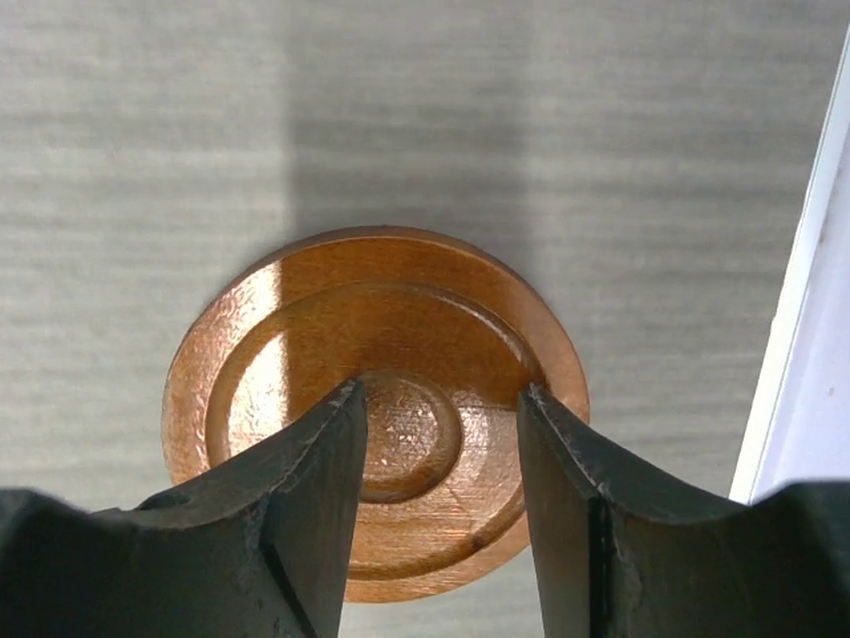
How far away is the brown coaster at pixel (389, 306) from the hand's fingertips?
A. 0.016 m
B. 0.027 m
B.

